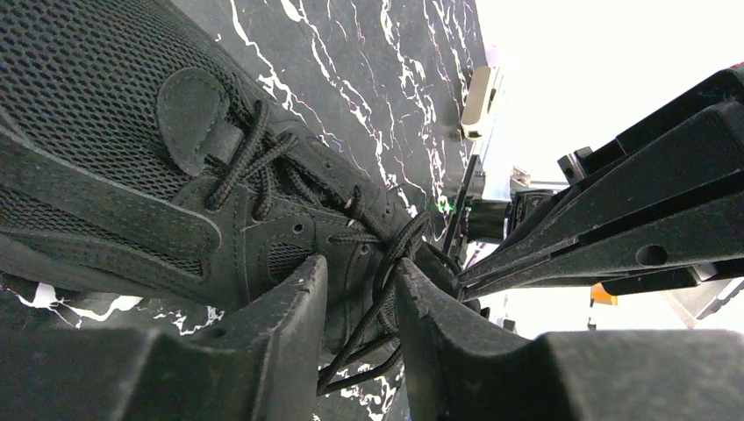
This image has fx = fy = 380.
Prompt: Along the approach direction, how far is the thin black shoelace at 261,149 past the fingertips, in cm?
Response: 1.4 centimeters along the approach axis.

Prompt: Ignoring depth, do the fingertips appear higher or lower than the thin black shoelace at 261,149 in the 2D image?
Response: In the 2D image, the fingertips appear lower than the thin black shoelace at 261,149.

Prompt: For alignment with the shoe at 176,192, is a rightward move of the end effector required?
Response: no

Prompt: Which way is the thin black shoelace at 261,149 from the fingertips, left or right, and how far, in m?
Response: Maybe 0.031 meters to the left.

